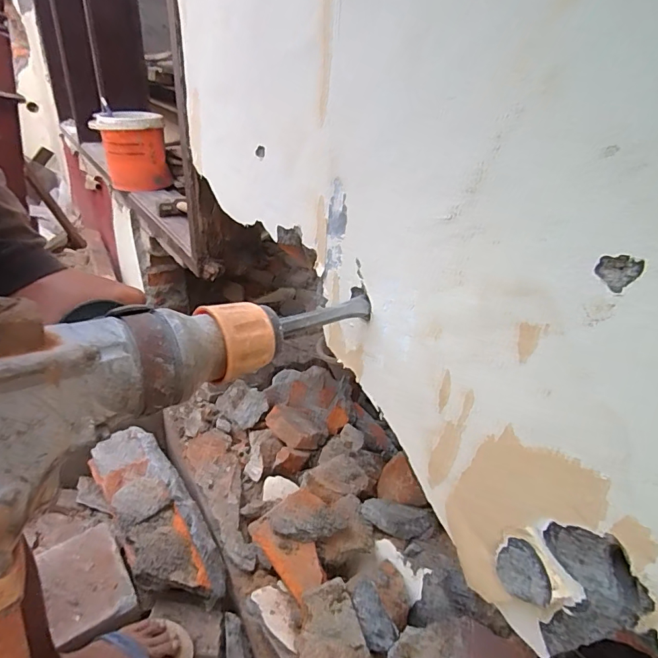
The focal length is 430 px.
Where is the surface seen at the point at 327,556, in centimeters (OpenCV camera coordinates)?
(-0.2, 37.1, 73.2)

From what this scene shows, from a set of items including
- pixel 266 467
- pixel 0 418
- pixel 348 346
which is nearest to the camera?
pixel 0 418

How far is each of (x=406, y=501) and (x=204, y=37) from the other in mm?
797

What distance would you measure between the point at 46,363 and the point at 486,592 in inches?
14.62

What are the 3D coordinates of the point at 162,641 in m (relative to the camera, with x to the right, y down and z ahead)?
(-0.266, 0.498, 0.731)

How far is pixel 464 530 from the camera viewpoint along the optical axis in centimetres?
37.7

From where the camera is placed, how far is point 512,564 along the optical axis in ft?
1.079

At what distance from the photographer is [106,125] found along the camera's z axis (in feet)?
3.852

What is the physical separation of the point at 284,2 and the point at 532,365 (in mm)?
433

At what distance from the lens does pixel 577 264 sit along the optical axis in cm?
23.7

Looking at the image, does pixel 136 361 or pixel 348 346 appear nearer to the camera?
pixel 136 361

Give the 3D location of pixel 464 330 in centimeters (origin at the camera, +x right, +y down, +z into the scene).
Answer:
(10.1, 0.1, 31.8)

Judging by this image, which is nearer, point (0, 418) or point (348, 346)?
point (0, 418)

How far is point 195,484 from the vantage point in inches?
36.16

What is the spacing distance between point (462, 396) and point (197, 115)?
1.937 feet

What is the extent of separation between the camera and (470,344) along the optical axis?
12.49 inches

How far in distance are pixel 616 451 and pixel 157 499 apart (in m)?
0.841

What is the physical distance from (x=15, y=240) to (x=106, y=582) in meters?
0.754

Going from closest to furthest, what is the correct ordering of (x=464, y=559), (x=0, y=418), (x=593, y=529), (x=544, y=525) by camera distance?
(x=0, y=418) < (x=593, y=529) < (x=544, y=525) < (x=464, y=559)

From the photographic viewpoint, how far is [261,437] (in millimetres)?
947

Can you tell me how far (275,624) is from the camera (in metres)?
0.653

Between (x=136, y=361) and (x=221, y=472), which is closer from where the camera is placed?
(x=136, y=361)

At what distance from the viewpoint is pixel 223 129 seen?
1.977 feet
